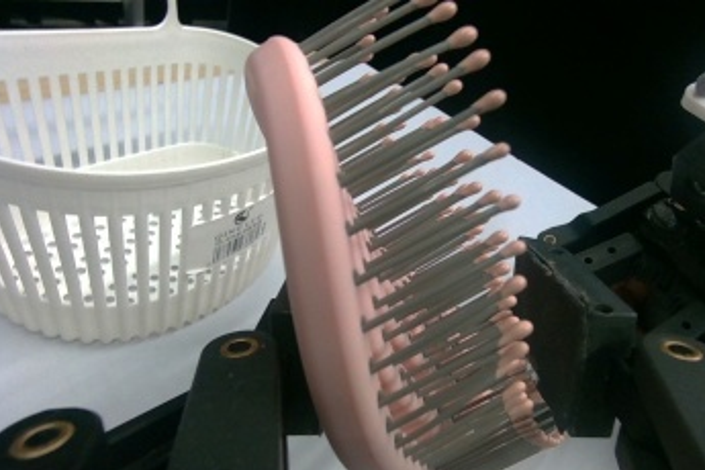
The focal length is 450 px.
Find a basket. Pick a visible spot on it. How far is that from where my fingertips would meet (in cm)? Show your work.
Where the fingertips would meet: at (430, 274), depth ≈ 11.4 cm
Basket: at (119, 229), depth ≈ 15.5 cm
Forward = object depth − fingertip depth = 15.5 − 11.4 = 4.1 cm
Right of the fingertips ≈ -10.5 cm
Down from the fingertips ≈ -1.3 cm
Straight-line distance = √(forward² + right² + down²) = √(4.1² + (-10.5)² + (-1.3)²) = 11.3 cm
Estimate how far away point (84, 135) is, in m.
0.23
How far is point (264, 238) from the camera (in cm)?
22.5
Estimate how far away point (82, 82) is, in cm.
21.0
